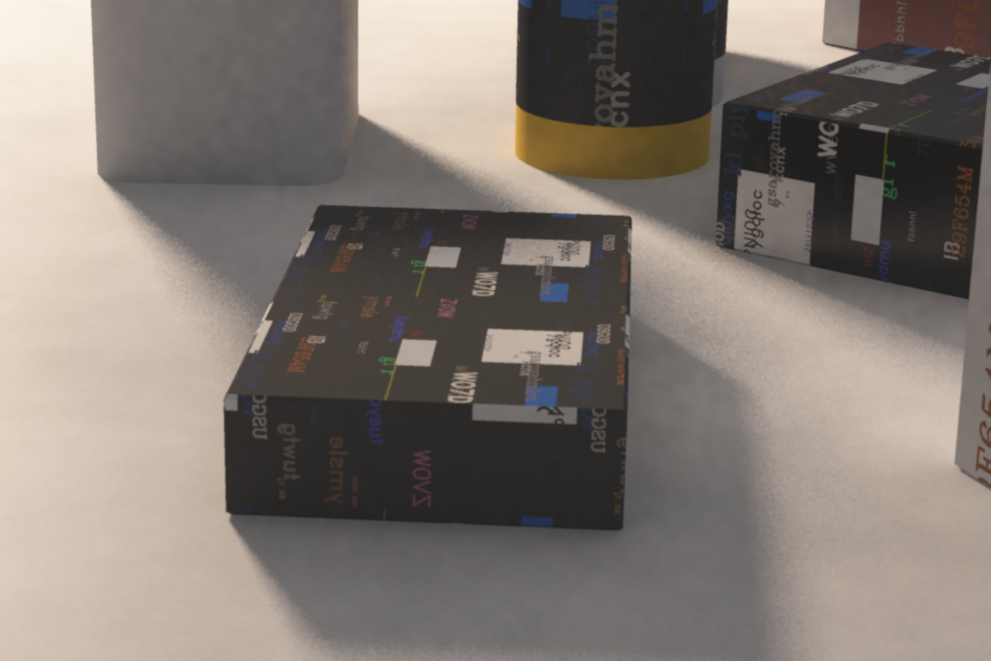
Query: Which one is deeper in the image, the box at column 440, row 372 or the spot at pixel column 635, row 317?
A) the box at column 440, row 372
B) the spot at pixel column 635, row 317
Result: B
Query: Find which of the spot at pixel column 593, row 563 and the spot at pixel column 927, row 4 lies farther from the camera.
A) the spot at pixel column 593, row 563
B) the spot at pixel column 927, row 4
Result: B
Query: how much further is the spot at pixel column 971, row 9 than the spot at pixel column 40, row 592 from the cam
A) 22.6 inches
B) 15.0 inches
Result: B
Query: Estimate how far from the lens the spot at pixel column 371, row 378 is.
A) 7.9 inches
B) 16.6 inches
C) 3.7 inches
D) 1.8 inches
Result: B
Query: What's the camera depth reading for the spot at pixel column 588, row 268?
A) 19.2 inches
B) 36.1 inches
Result: A
